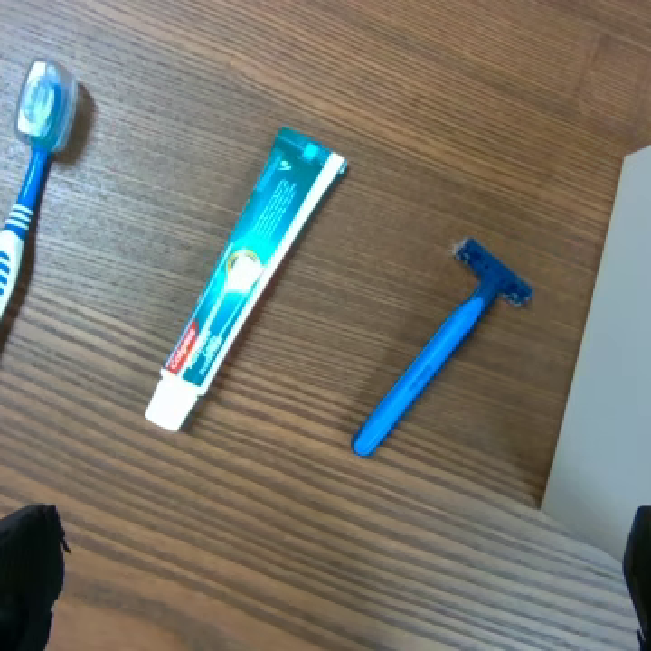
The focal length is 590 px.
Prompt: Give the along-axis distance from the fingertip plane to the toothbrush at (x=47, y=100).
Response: Approximately 18.1 cm.

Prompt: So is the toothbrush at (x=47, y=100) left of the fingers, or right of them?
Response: Left.

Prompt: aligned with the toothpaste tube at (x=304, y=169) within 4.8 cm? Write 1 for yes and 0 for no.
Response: 1

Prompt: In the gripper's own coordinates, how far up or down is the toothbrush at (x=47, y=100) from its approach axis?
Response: Up 5.1 cm.

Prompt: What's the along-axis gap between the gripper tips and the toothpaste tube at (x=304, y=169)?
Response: Approximately 19.7 cm.

